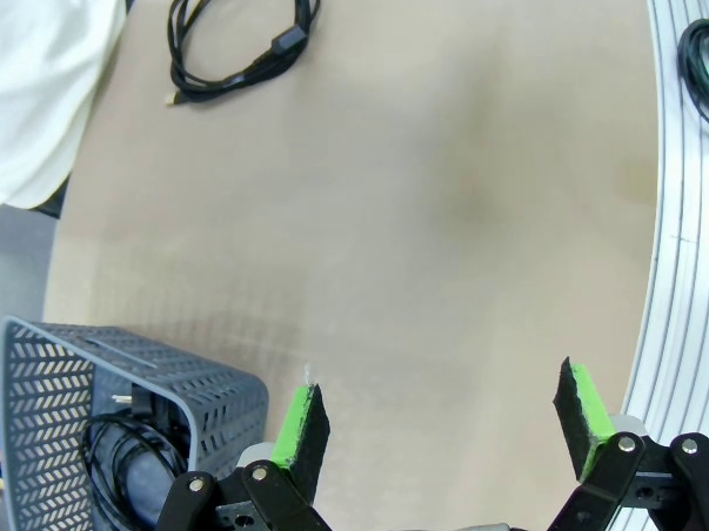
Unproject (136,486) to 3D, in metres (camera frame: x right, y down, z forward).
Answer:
(-0.228, 0.233, 0.365)

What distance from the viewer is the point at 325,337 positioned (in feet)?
1.114

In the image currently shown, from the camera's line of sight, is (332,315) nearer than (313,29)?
Yes

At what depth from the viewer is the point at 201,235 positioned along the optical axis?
372 mm

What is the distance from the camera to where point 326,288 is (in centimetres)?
34.3

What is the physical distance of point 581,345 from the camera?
29.6 cm

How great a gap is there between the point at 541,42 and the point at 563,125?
83 mm

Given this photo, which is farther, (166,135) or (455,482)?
(166,135)

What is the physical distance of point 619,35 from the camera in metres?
0.305

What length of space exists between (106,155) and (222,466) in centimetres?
35.3

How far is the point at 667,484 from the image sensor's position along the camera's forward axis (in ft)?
0.257

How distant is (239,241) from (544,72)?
30.7 centimetres

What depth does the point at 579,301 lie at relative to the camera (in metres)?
0.300

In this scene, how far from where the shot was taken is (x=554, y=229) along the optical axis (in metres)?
0.309

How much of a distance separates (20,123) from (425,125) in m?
0.434

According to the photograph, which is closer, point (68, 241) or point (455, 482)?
point (455, 482)

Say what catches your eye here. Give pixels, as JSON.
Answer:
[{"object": "cable", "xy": [119, 456]}]

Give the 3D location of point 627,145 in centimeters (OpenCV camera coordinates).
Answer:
(23.0, -10.2, 29.9)
